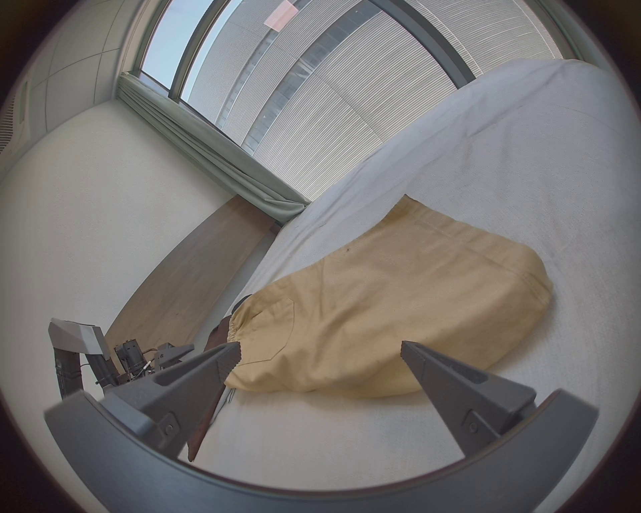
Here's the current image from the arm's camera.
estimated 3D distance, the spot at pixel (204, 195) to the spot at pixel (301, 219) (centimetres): 80
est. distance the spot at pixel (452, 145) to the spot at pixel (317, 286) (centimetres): 39
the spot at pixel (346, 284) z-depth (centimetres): 23
